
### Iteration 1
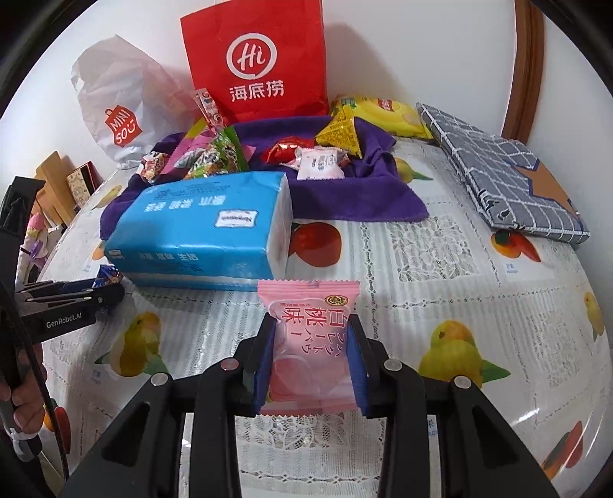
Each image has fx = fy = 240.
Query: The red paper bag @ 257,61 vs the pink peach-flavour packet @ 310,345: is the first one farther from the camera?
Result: Yep
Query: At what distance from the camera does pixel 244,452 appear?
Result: Roughly 9.8 centimeters
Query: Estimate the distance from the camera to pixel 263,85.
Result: Roughly 29.2 centimeters

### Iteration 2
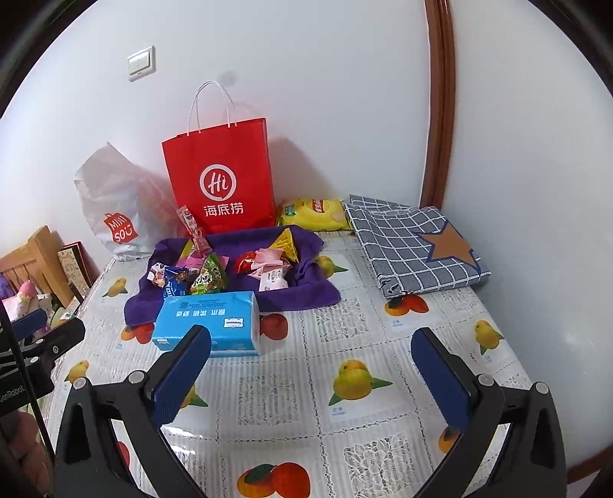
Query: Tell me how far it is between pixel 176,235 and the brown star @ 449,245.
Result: Roughly 65.9 centimeters
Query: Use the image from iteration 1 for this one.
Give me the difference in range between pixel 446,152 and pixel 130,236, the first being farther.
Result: Roughly 15.6 centimeters
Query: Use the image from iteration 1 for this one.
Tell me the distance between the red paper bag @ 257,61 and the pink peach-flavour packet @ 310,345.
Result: Roughly 38.5 centimeters
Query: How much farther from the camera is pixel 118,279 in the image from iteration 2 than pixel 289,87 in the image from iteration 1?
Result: 14.3 centimeters
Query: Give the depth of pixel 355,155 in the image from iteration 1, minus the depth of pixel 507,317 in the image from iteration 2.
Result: -11.0 centimeters
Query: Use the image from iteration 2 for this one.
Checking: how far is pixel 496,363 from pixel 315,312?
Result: Roughly 31.6 centimeters
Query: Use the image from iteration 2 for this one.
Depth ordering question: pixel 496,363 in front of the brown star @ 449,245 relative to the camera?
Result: Yep
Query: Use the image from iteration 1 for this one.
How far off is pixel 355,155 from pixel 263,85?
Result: Roughly 19.8 centimeters
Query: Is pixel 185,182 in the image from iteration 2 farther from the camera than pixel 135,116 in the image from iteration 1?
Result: Yep
